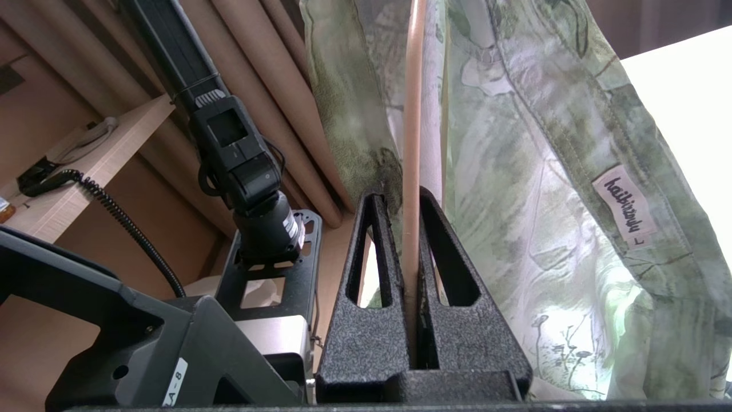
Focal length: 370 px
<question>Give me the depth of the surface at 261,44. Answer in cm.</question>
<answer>110.4</answer>
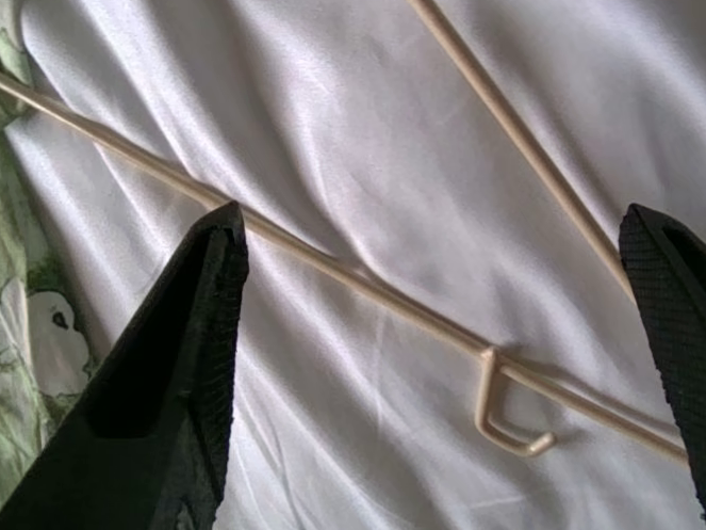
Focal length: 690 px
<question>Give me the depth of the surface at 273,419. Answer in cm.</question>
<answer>24.1</answer>
